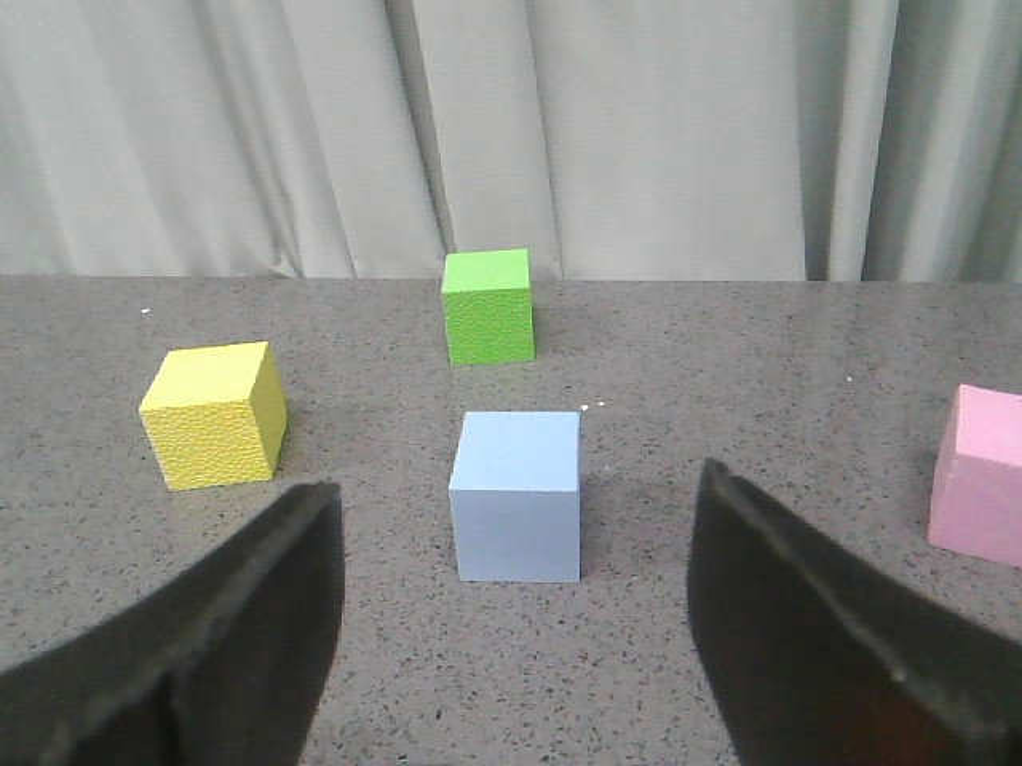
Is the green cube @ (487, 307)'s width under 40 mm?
nope

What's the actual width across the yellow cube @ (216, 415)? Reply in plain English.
Roughly 87 mm.

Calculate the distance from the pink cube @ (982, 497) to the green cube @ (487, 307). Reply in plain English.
304 mm or so.

